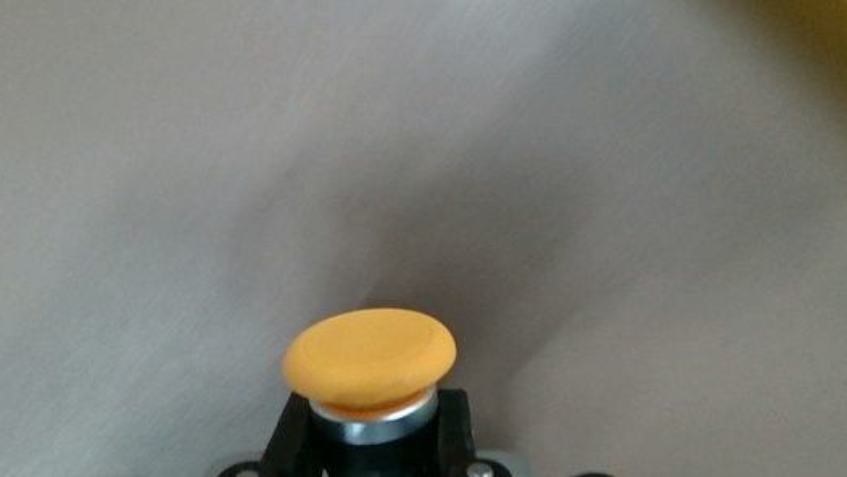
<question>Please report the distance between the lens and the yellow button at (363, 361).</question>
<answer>5.2 inches</answer>
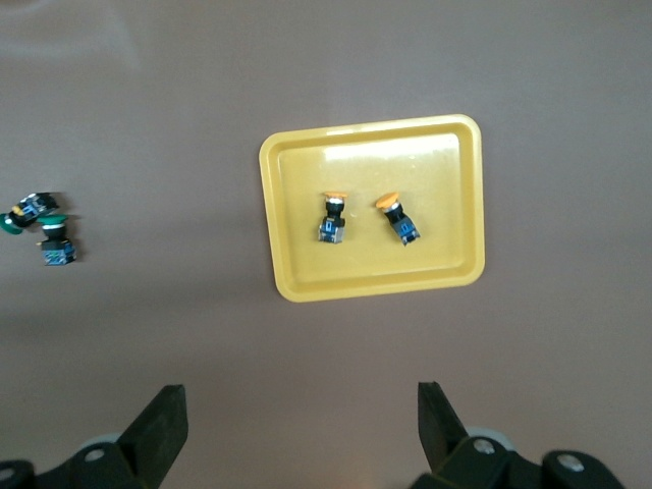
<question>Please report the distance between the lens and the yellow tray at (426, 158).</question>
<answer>24.3 inches</answer>
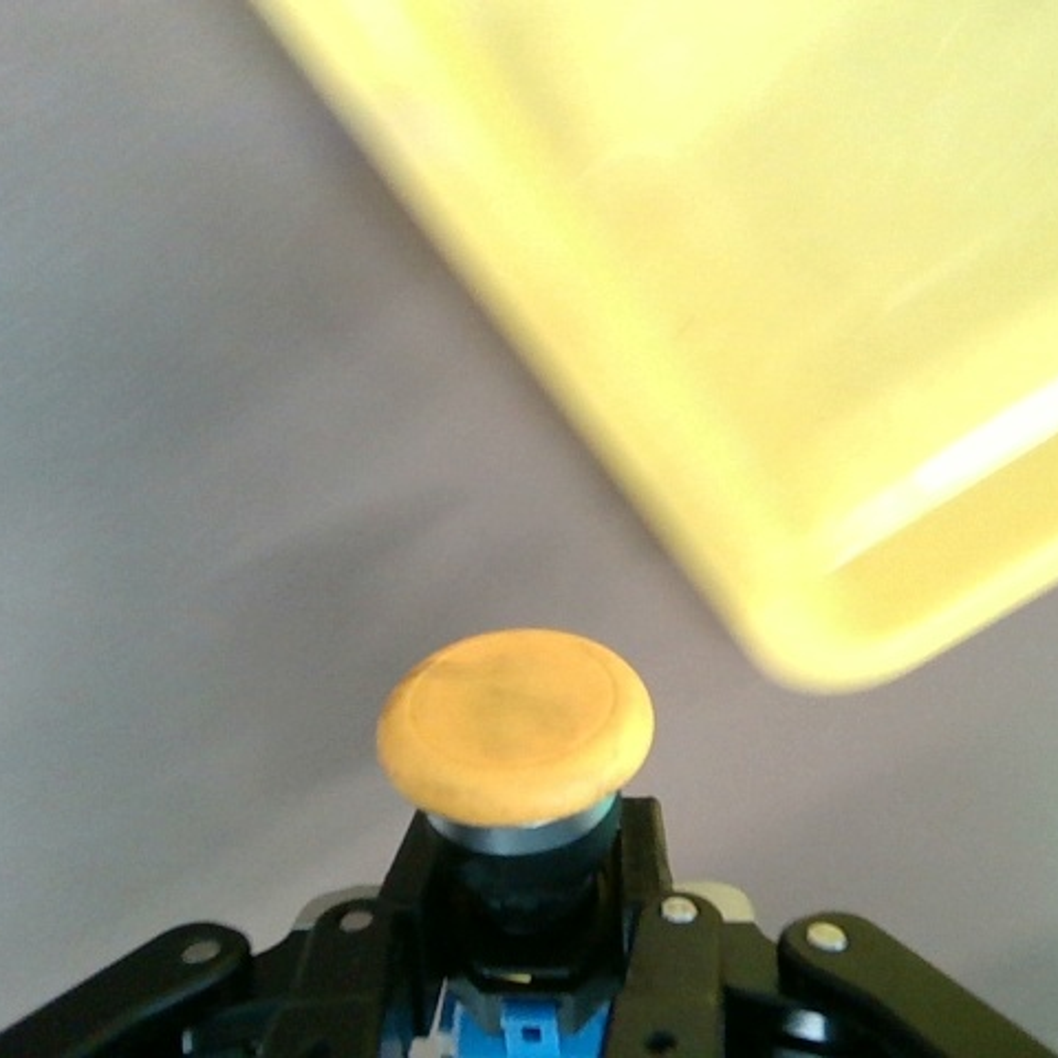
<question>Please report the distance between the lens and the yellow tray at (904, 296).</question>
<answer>8.4 inches</answer>
